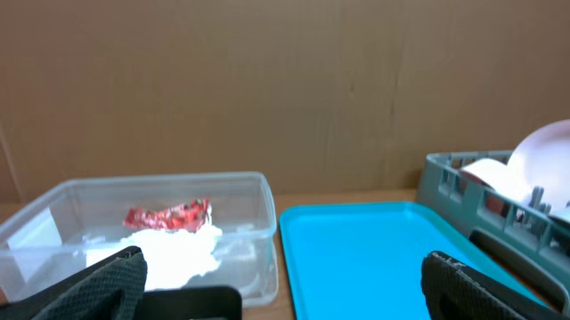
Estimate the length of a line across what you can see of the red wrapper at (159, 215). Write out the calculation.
Physical span ~ 12.3 cm
Edge pixels: (127, 215), (208, 215)
Apparent span = 208 - 127 = 81 px
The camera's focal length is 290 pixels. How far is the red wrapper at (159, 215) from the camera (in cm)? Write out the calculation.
Depth = focal length * physical span / apparent span = 290 * 12.3 / 81 = 44.0 cm
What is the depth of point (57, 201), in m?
0.420
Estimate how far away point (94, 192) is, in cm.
45.4
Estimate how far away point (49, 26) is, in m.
0.502
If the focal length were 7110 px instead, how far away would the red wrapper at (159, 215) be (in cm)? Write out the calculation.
Depth = focal length * physical span / apparent span = 7110 * 12.3 / 81 = 1079.7 cm
